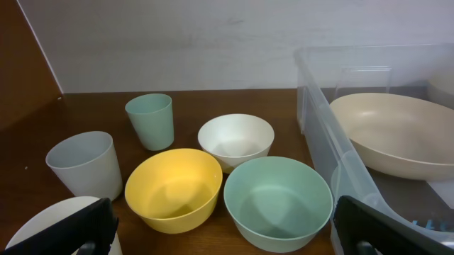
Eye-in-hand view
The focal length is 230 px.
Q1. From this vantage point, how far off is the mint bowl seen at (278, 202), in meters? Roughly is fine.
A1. It's roughly 0.30 meters from the lens.

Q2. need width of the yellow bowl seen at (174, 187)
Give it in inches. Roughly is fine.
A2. Best guess: 4 inches.

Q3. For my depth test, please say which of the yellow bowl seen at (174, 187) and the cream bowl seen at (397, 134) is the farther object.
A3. The cream bowl is the farther one.

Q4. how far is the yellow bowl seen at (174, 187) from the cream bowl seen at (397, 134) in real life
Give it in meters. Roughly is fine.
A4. Estimated: 0.39 meters.

